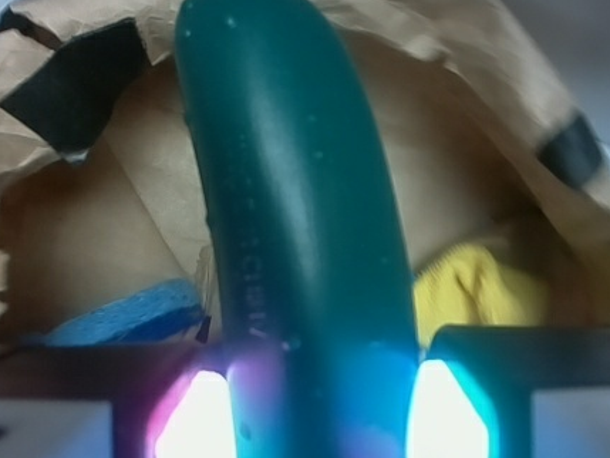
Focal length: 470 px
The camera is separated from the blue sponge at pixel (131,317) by 22.6 centimeters.
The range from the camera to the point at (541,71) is 17.0 centimeters.
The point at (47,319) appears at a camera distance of 22.6 centimeters.
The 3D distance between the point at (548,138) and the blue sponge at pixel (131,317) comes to 19.7 centimeters.
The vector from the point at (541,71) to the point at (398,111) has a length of 8.6 centimeters.
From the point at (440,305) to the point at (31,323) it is 20.4 centimeters.
